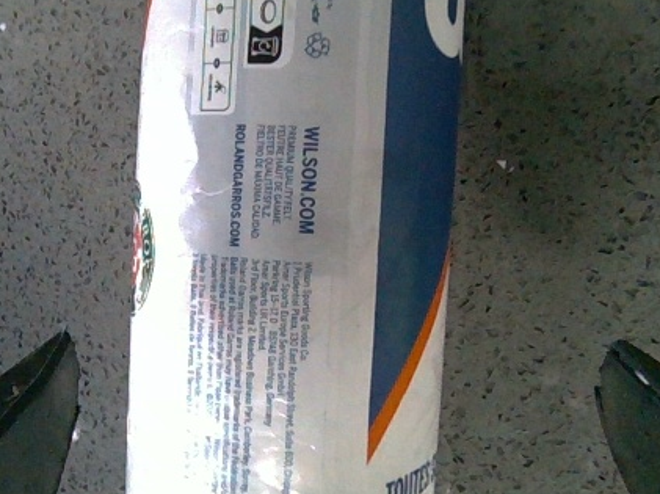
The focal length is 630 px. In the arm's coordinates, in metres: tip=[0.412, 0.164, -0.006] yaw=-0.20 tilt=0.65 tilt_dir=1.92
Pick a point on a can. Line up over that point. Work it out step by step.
Can: at (303, 50)
Going straight down, the gripper lands at: (351, 337)
Offset right in the picture ≈ -0.008 m
Offset up in the picture ≈ 0.053 m
Picture right, in the arm's axes = (cos(yaw), sin(yaw)) = (cos(-0.20), sin(-0.20)) = (0.980, -0.199)
Picture up, in the arm's axes = (-sin(yaw), cos(yaw)) = (0.199, 0.980)
Move = offset right · picture right + offset up · picture up = -0.008 · (0.980, -0.199) + 0.053 · (0.199, 0.980) = (0.003, 0.054) m
Target = tip + move = (0.412, 0.164) + (0.003, 0.054) = (0.415, 0.218) m
Distance to move = √(0.003² + 0.054²) = 0.054 m
Lined up to begin with (within 0.02 m)? 0.054 ≥ 0.02, so no
